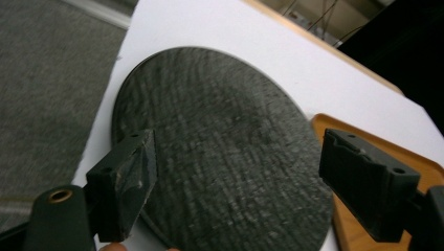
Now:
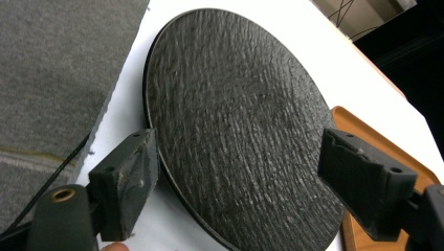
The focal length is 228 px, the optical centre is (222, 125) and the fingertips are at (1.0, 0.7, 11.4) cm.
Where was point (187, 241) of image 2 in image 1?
out of view
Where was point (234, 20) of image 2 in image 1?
[199, 54]
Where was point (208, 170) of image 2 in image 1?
[181, 198]
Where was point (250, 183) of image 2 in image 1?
[228, 204]
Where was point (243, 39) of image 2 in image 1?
[211, 69]
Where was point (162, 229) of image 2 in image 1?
out of view
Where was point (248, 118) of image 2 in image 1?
[223, 142]
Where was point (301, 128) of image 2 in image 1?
[280, 142]
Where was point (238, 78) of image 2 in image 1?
[209, 106]
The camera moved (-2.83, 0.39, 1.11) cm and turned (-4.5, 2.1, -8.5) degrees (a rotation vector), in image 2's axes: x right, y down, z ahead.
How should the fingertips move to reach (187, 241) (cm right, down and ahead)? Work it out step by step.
Match in image 1: out of view, so can't triangulate
Depth by eye ≈ 13.6 cm
Right of the camera = (x - centre x) × depth / focal length = (187 - 222) × 13.6 / 228 = -2.1 cm
Down from the camera = (y - centre y) × depth / focal length = (241 - 125) × 13.6 / 228 = 6.9 cm
From the fingertips = (right, down, depth) - fingertips = (-2.1, 6.9, 13.6) - (1.0, 0.7, 11.4) = (-3.1, 6.2, 2.2) cm
Is that point where the fingertips would close? no
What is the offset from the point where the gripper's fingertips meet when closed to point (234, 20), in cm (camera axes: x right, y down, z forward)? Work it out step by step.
Match in image 1: (199, 54)
Lens distortion: small
Without the rotation = (199, 54) rotated by (4.5, -2.1, 8.5) degrees = (202, 30)
Shift in x = 202 - 234 = -32 px
Pixels from centre = 202 - 222 = -20 px
Depth = (focal length × move right - pixels from centre × move ahead) / shift = (228 × (-2.83) - (-20) × 1.11) / (-32) = (-645.24 - (-22.2)) / (-32) = -623.04 / (-32) = 19.5 cm
Right of the camera = (x - centre x) × depth / focal length = (234 - 222) × 19.5 / 228 = 1.0 cm
Down from the camera = (y - centre y) × depth / focal length = (20 - 125) × 19.5 / 228 = -9.0 cm
From the fingertips = (right, down, depth) - fingertips = (1.0, -9.0, 19.5) - (1.0, 0.7, 11.4) = (0.0, -9.7, 8.1) cm
Is that point where the fingertips would close? no
